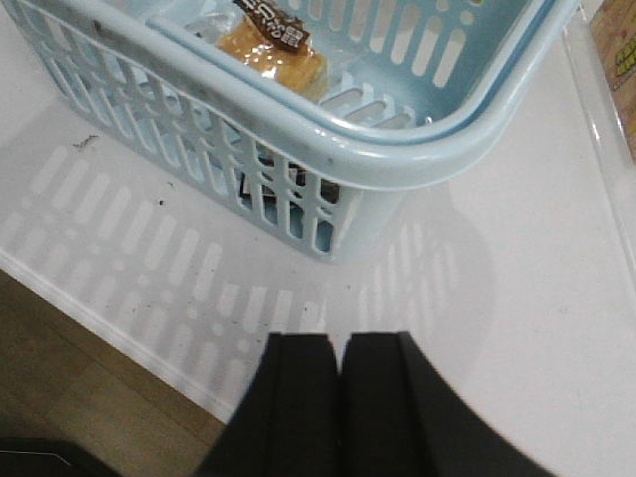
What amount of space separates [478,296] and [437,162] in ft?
0.656

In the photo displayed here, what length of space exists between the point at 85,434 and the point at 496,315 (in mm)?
916

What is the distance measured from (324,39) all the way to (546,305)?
0.266 metres

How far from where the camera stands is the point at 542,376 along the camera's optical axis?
36.7 centimetres

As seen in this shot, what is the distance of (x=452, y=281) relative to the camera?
1.282 ft

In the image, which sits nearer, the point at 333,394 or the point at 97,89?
the point at 333,394

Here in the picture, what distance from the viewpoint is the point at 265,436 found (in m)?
0.082

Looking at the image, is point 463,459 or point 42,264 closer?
point 463,459

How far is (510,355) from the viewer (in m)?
0.371

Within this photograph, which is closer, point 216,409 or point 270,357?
point 270,357

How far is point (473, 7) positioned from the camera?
363 mm

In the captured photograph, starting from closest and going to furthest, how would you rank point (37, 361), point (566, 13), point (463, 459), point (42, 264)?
point (463, 459) < point (566, 13) < point (42, 264) < point (37, 361)

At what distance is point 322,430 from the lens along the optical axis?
0.273 feet

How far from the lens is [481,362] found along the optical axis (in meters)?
0.368

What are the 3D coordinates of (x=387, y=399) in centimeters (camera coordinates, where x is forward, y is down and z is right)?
(9.3, 2.6, 1.1)

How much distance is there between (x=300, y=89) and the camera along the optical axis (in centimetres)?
39.3

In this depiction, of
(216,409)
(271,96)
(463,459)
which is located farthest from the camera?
(216,409)

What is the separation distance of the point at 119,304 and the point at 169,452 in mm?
786

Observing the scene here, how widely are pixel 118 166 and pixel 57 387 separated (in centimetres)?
82.9

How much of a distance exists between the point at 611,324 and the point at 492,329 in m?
0.085

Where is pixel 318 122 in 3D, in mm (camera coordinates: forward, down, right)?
(209, -43, 0)

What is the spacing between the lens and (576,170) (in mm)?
441

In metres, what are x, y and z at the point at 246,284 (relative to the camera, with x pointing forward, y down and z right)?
(0.376, 0.031, -0.048)
